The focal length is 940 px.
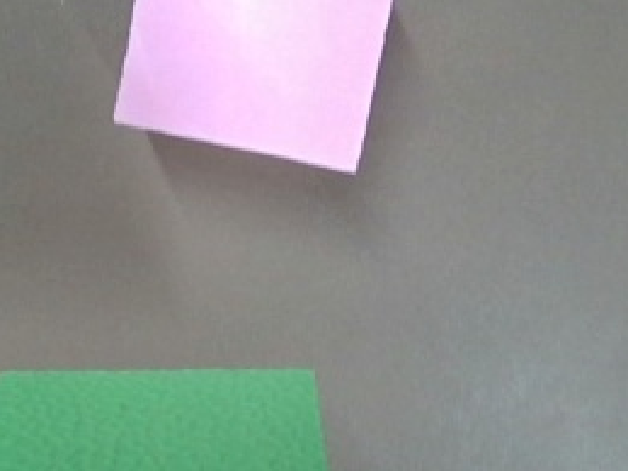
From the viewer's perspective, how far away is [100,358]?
11.94 inches

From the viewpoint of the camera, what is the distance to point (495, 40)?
29.5cm

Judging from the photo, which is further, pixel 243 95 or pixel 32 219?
pixel 32 219

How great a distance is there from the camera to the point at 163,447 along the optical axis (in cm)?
14.1

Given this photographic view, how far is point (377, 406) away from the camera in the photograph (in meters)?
0.312

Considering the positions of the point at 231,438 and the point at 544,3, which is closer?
the point at 231,438

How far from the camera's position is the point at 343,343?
308 mm

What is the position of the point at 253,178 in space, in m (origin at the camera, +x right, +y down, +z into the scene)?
(-0.020, -0.018, 0.297)

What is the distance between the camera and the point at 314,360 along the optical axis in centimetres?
30.9

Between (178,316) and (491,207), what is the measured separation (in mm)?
105

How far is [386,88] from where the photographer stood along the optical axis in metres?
0.295

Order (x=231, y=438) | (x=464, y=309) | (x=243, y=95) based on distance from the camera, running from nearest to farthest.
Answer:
(x=231, y=438)
(x=243, y=95)
(x=464, y=309)

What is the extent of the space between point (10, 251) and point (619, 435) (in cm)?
20.8

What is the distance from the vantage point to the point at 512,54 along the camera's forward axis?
0.296m

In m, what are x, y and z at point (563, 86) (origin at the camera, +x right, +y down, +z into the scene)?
(0.075, -0.045, 0.299)

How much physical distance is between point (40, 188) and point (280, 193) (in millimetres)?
76

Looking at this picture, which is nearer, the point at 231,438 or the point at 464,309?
the point at 231,438

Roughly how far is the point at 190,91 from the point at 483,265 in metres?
0.121

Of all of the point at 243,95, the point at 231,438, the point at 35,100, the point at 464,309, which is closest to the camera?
the point at 231,438

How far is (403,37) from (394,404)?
11.7 centimetres

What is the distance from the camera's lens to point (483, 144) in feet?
0.985

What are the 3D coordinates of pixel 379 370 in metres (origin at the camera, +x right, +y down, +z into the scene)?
(0.021, 0.044, 0.310)

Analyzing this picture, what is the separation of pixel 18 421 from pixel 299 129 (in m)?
0.114
